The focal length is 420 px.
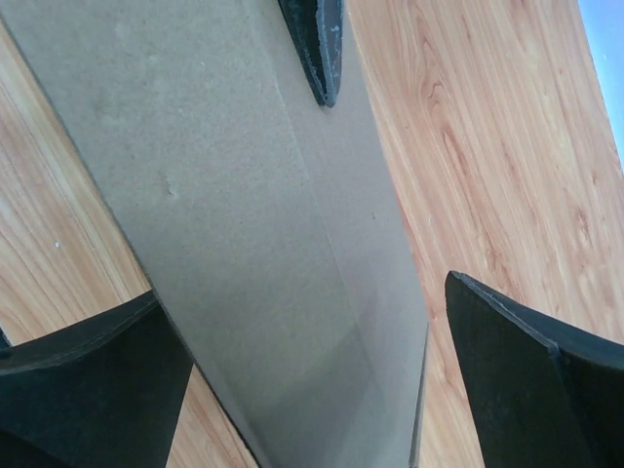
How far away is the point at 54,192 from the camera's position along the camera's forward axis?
0.222 m

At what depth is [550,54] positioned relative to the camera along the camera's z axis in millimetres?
496

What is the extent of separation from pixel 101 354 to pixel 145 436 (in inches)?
1.24

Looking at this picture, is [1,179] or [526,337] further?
[1,179]

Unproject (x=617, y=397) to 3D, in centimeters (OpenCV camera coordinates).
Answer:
(4.6, 2.4, 6.0)

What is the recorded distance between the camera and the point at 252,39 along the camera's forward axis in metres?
0.086

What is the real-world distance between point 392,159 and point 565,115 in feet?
1.008

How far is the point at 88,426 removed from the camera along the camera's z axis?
79mm

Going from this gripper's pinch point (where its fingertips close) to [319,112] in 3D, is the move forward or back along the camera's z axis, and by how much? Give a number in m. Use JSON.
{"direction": "back", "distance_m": 0.031}

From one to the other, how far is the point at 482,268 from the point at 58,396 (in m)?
0.393

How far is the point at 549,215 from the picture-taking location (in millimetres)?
474

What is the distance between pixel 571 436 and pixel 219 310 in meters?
0.067

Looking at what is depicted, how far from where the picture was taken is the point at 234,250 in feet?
0.268

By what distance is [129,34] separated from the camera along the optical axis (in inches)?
2.62

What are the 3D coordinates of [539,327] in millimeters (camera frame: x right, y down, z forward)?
(51, 21, 90)

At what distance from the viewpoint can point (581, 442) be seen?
69mm

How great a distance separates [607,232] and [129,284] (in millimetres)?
598

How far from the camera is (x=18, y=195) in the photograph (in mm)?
213

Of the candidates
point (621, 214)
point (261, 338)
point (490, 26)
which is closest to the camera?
point (261, 338)

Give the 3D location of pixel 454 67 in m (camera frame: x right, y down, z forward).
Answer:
(0.139, -0.161, 0.397)

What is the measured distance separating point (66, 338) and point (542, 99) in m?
0.539

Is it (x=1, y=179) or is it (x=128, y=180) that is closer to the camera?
(x=128, y=180)

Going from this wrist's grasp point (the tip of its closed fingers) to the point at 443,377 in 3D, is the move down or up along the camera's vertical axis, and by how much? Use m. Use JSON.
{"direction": "down", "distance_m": 0.111}

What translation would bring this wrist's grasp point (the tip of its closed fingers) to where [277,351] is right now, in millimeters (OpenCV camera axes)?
(-7, 8, -59)

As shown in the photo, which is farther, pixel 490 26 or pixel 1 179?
pixel 490 26

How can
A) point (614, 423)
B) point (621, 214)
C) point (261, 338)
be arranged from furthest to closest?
point (621, 214) > point (261, 338) > point (614, 423)

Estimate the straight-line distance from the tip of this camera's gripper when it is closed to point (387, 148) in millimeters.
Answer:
224
